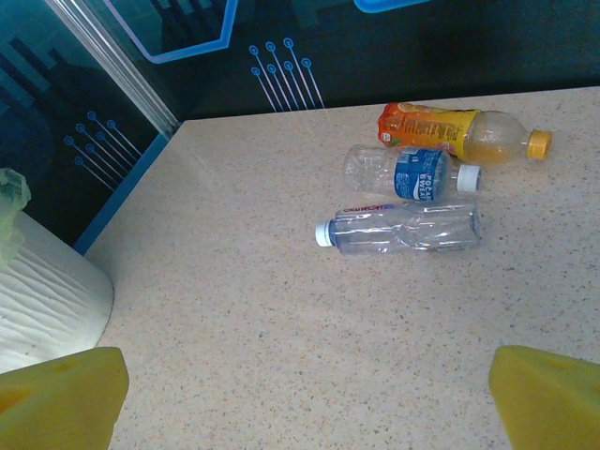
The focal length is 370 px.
<question>If the robot kept only the right half of the image, would the blue-labelled bottle at (408,173) still be visible?</question>
<answer>yes</answer>
<question>Of two statements, 'the blue-labelled bottle at (408,173) is left of the centre' and 'the blue-labelled bottle at (408,173) is right of the centre', which is true, the second or the first?</question>
<answer>the second</answer>
